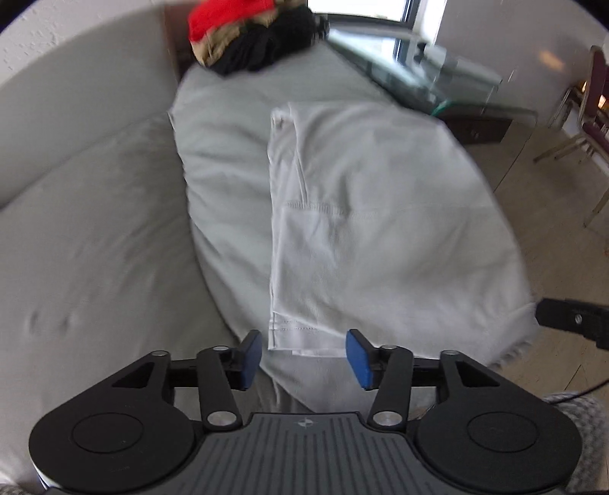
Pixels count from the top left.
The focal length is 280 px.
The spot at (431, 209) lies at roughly 25.2 cm from the camera.
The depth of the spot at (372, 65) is 55.7 cm.
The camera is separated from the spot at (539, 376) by 70.1 cm.
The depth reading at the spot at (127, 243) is 32.6 cm.
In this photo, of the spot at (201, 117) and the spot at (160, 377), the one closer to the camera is the spot at (160, 377).
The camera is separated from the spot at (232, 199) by 33.1 cm.
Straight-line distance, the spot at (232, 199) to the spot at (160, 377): 28.5 cm.
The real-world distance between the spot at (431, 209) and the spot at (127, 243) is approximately 36.7 cm.
